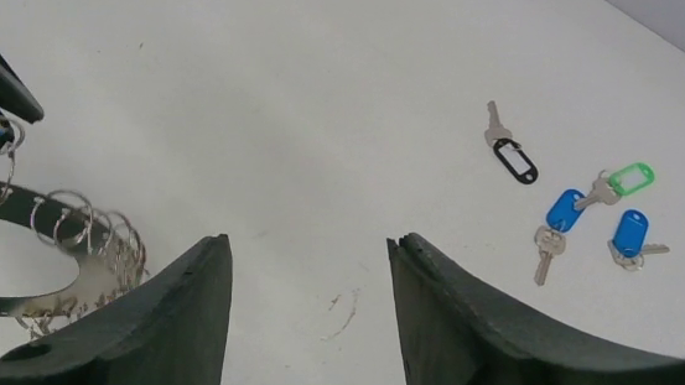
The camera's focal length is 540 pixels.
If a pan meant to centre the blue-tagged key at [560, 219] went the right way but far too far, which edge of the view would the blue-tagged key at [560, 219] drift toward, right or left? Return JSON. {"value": "left"}
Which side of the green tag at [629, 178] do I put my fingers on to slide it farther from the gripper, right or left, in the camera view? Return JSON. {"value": "left"}
